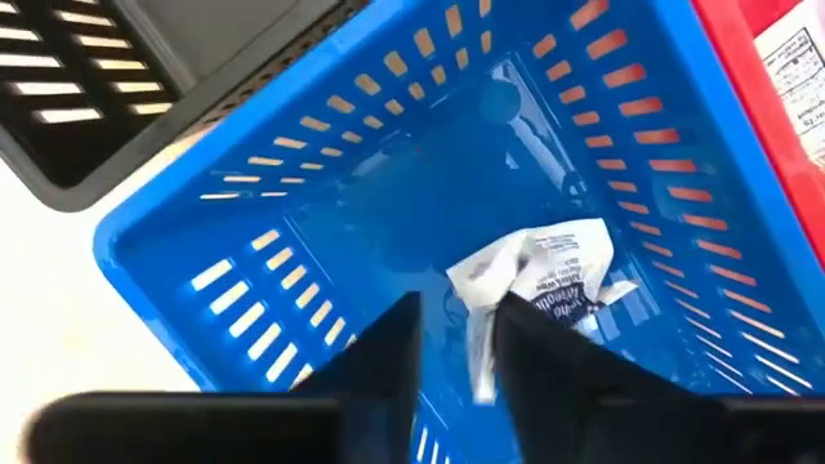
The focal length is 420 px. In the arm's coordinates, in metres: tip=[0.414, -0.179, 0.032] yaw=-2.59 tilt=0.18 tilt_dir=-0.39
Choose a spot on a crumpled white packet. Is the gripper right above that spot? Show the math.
Crumpled white packet: pixel (548, 270)
Where the gripper would land: (460, 283)
Offset right in the picture ~ 0.026 m
Offset up in the picture ~ 0.005 m
Picture right, in the arm's axes = (cos(yaw), sin(yaw)) = (cos(-2.59), sin(-2.59)) = (-0.852, -0.524)
Picture up, in the arm's axes = (-sin(yaw), cos(yaw)) = (0.524, -0.852)
Move = offset right * picture right + offset up * picture up = 0.026 * (-0.852, -0.524) + 0.005 * (0.524, -0.852) = (-0.020, -0.018) m
Target = tip + move = (0.414, -0.179) + (-0.020, -0.018) = (0.394, -0.197) m
Length of the move = sqrt((-0.020)**2 + (-0.018)**2) = 0.027 m
Lined up (within 0.02 m)? 0.027 >= 0.02, so no
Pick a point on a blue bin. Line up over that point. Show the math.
Blue bin: pixel (322, 221)
Where the gripper would land: (460, 283)
Offset right in the picture ~ -0.045 m
Offset up in the picture ~ 0.017 m
Picture right, in the arm's axes = (cos(yaw), sin(yaw)) = (cos(-2.59), sin(-2.59)) = (-0.852, -0.524)
Picture up, in the arm's axes = (-sin(yaw), cos(yaw)) = (0.524, -0.852)
Move = offset right * picture right + offset up * picture up = -0.045 * (-0.852, -0.524) + 0.017 * (0.524, -0.852) = (0.047, 0.009) m
Target = tip + move = (0.414, -0.179) + (0.047, 0.009) = (0.461, -0.170) m
Length of the move = sqrt(0.047**2 + 0.009**2) = 0.048 m
Lined up before the move (within 0.02 m)? 0.048 >= 0.02, so no
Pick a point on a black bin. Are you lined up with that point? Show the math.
Black bin: pixel (77, 89)
Where the gripper would land: (460, 283)
Offset right in the picture ~ -0.091 m
Offset up in the picture ~ 0.055 m
Picture right, in the arm's axes = (cos(yaw), sin(yaw)) = (cos(-2.59), sin(-2.59)) = (-0.852, -0.524)
Picture up, in the arm's axes = (-sin(yaw), cos(yaw)) = (0.524, -0.852)
Move = offset right * picture right + offset up * picture up = -0.091 * (-0.852, -0.524) + 0.055 * (0.524, -0.852) = (0.106, 0.001) m
Target = tip + move = (0.414, -0.179) + (0.106, 0.001) = (0.520, -0.178) m
Length of the move = sqrt(0.106**2 + 0.001**2) = 0.106 m
Lined up (within 0.02 m)? 0.106 >= 0.02, so no
